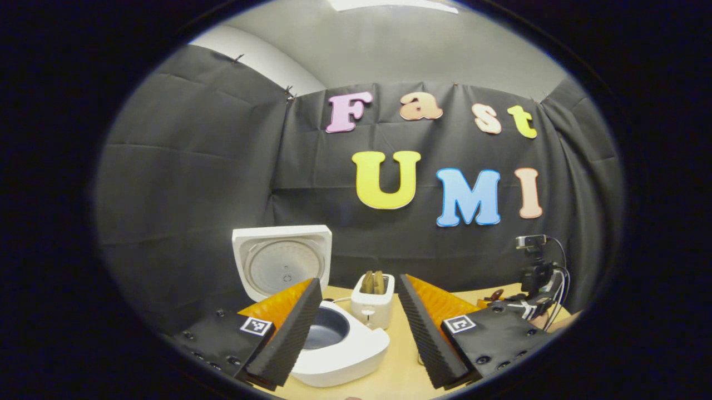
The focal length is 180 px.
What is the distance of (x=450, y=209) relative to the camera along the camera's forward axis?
0.779 meters

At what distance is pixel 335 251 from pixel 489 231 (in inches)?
32.57

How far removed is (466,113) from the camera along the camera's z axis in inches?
29.93

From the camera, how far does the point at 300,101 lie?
1.082 m

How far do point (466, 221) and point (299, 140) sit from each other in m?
1.109

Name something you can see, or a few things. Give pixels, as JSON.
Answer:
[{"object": "white rice cooker", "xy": [345, 347]}]

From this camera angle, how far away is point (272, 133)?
100.5 centimetres

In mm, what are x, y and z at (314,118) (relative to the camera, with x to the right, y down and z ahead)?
(-280, -639, 1031)

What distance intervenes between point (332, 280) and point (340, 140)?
0.920m

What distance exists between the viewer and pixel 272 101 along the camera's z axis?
3.168ft

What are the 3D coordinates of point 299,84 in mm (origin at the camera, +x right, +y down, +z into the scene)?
(-779, -1827, 1812)

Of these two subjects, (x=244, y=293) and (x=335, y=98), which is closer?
(x=244, y=293)

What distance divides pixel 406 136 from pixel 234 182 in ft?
3.207

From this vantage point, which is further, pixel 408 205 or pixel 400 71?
pixel 400 71

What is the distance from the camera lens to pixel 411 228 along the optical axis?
0.840m

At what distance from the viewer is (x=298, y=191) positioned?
39.47 inches

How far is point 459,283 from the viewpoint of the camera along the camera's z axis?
0.739 m
